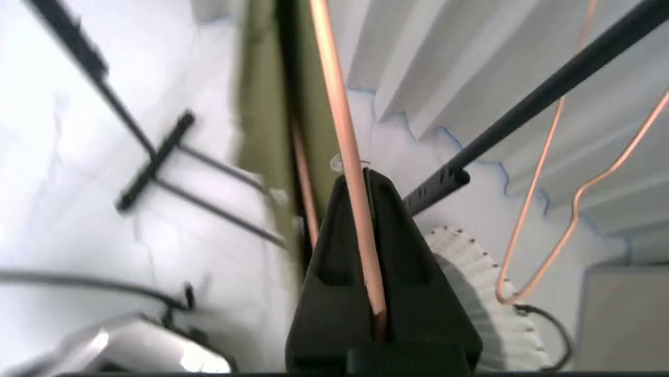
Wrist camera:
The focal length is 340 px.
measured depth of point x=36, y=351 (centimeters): 90.8
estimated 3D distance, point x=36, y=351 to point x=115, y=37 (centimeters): 109.2
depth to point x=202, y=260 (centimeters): 108.0
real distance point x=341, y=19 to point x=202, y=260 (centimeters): 91.9
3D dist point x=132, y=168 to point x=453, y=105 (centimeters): 111.8
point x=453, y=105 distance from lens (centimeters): 116.5
